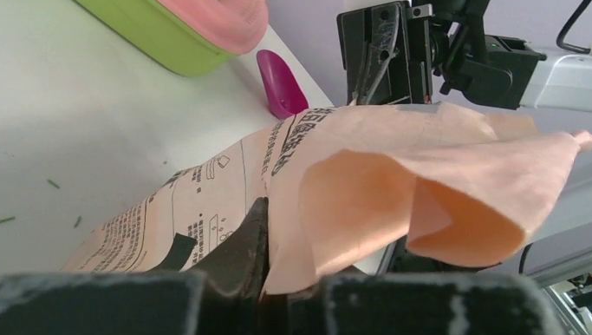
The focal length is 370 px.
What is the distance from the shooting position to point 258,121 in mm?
554

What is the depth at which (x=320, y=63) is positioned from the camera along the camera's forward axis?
0.859 metres

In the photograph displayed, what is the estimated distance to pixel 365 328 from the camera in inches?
1.24

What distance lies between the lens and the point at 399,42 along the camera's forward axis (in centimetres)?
30.6

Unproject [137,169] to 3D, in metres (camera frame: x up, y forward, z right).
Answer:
(-0.002, 0.347, -0.151)

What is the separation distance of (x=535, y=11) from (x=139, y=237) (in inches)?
30.26

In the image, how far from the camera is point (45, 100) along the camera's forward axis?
31.6cm

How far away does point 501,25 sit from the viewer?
2.310 ft

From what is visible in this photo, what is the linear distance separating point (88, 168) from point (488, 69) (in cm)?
38.2

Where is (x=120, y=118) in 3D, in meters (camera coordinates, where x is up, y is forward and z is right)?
(0.050, 0.367, -0.178)

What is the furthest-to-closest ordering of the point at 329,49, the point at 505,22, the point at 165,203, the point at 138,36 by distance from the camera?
1. the point at 329,49
2. the point at 505,22
3. the point at 138,36
4. the point at 165,203

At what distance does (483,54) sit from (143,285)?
40.3cm

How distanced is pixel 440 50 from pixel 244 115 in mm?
277

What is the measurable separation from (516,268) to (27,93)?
0.882 m

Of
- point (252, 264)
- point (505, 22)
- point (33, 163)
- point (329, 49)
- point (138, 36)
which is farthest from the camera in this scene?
point (329, 49)

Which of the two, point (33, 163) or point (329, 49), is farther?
point (329, 49)

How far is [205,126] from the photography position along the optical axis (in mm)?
458

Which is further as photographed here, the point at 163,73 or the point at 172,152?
the point at 163,73

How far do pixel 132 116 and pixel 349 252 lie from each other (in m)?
0.350

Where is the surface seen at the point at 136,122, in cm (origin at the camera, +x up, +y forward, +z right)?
(4.7, 38.0, -16.7)

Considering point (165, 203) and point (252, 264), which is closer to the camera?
point (252, 264)

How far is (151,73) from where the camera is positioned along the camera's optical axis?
17.32 inches

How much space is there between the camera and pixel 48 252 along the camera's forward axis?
253 mm
